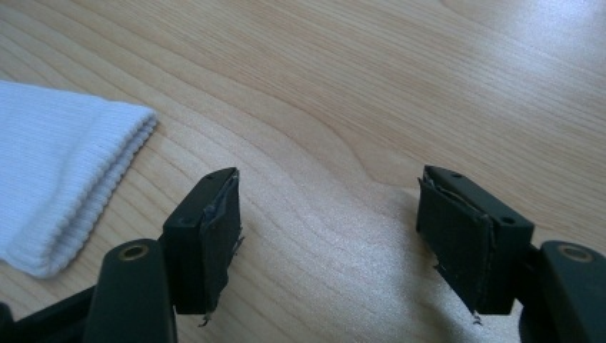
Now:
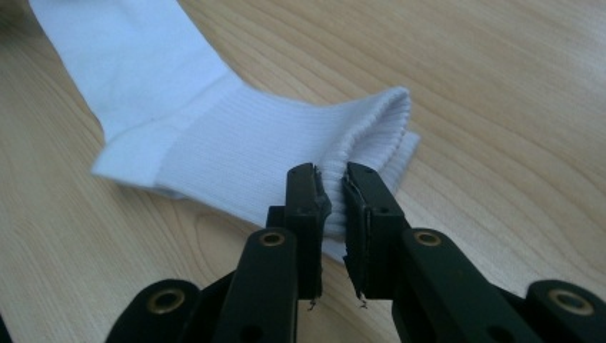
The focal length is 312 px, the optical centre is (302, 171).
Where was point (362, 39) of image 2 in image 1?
[132, 18]
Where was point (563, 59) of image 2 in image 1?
[329, 20]
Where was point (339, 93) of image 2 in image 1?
[94, 75]
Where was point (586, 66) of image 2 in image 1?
[349, 25]
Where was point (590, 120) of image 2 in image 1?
[347, 76]
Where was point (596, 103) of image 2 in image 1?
[354, 59]
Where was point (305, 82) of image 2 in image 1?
[58, 67]
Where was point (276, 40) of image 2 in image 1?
[36, 26]
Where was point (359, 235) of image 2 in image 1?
on the gripper
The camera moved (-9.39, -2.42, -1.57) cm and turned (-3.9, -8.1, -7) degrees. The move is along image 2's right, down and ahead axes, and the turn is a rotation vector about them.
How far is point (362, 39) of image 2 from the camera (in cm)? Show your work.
In image 1: (132, 18)
Lens distortion: small
Without the rotation = (132, 18) rotated by (3.9, 8.1, 7) degrees = (200, -16)
Shift in x = 200 - 362 = -162 px
Pixels from centre = 200 - 302 = -102 px
Depth = (focal length · move right - pixels from centre · move ahead) / shift = (312 · (-9.39) - (-102) · (-1.57)) / (-162) = (-2929.68 - 160.14) / (-162) = -3089.82 / (-162) = 19.1 cm
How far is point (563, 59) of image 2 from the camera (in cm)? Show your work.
In image 1: (329, 20)
Lens distortion: small
Without the rotation = (329, 20) rotated by (3.9, 8.1, 7) degrees = (397, -4)
Shift in x = 397 - 563 = -166 px
Pixels from centre = 397 - 302 = 95 px
Depth = (focal length · move right - pixels from centre · move ahead) / shift = (312 · (-9.39) - 95 · (-1.57)) / (-166) = (-2929.68 - (-149.15)) / (-166) = -2780.53 / (-166) = 16.8 cm
